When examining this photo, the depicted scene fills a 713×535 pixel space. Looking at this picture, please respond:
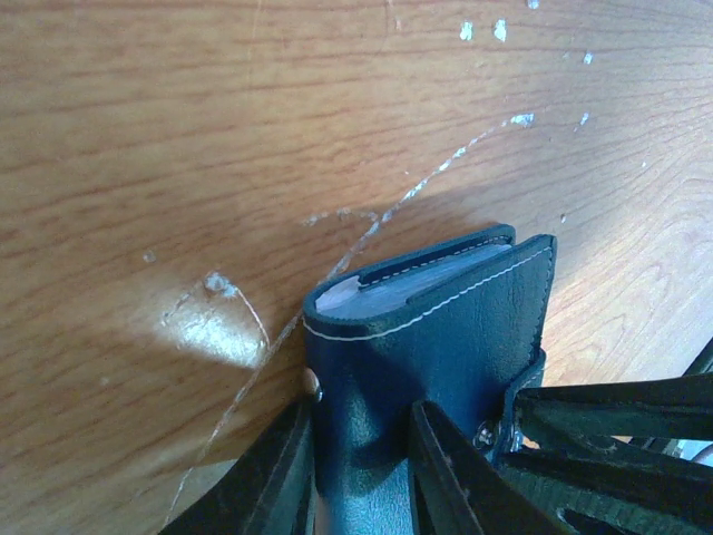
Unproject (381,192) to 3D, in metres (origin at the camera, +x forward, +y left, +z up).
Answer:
(0.092, -0.006, 0.016)

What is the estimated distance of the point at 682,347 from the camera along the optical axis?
1.135 feet

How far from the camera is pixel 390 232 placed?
0.097m

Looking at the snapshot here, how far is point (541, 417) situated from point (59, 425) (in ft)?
0.351

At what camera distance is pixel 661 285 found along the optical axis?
25.2cm

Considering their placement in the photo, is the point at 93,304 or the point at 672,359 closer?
the point at 93,304

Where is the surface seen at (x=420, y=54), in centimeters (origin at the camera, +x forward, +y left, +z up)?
(8.7, -1.4, 4.3)

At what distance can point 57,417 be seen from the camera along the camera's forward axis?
0.064 meters

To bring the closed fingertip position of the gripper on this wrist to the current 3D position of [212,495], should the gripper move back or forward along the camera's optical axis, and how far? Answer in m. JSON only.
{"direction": "back", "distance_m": 0.037}

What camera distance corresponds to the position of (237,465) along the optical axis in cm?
6.5

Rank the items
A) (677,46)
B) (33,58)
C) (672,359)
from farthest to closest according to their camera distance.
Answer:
1. (672,359)
2. (677,46)
3. (33,58)

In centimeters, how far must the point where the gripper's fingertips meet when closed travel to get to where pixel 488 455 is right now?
4.0

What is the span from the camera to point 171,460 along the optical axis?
0.079 metres

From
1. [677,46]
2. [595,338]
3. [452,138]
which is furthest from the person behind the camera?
[595,338]

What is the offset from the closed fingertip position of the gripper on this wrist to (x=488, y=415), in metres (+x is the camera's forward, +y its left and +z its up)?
(0.019, -0.034, -0.004)

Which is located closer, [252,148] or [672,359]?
[252,148]

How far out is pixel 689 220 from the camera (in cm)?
24.7

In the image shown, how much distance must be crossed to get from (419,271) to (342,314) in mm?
28

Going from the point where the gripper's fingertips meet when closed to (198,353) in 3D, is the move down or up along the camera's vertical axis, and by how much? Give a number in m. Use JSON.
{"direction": "up", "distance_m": 0.020}

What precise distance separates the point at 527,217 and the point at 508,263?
0.040 meters

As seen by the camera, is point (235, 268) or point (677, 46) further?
point (677, 46)

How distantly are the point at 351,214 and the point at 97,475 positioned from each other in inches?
2.50

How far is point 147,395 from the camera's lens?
2.83 inches

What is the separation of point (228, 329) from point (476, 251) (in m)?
0.063

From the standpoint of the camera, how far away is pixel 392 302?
0.081 meters

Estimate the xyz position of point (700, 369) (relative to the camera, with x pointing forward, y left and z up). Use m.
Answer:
(0.432, -0.348, -0.101)

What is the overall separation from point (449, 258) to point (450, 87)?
3.8 centimetres
